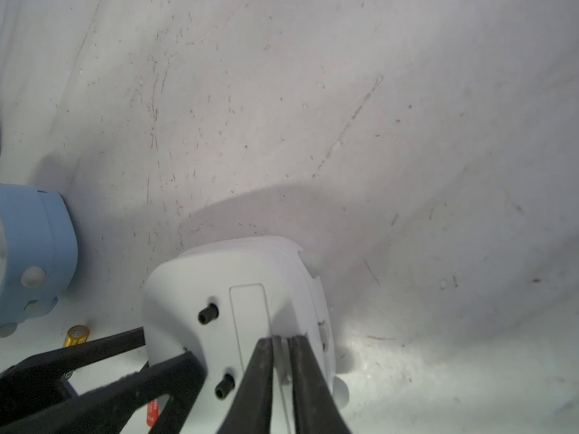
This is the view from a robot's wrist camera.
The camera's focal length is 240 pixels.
Q: Is point (100, 108) more in the foreground than point (453, 212)?
A: no
Q: Please determine how far apart point (100, 108) and point (413, 306) are. Report lengths in millimetres.
A: 247 mm
Q: How far back from the lens is point (457, 40) (millimetres)?
A: 104 mm
Q: Please tell me whether point (80, 239) or point (323, 77) is farther from the camera.
A: point (80, 239)
Q: Please compute the straight-line distance between point (453, 212) and point (323, 77). Report lengths in millimetres.
A: 86 mm
Q: distance camera point (413, 306)
Report lengths in millimetres.
A: 116 mm
Q: Between point (457, 40) and point (80, 239), how far is it (millimetres)?
A: 281 mm
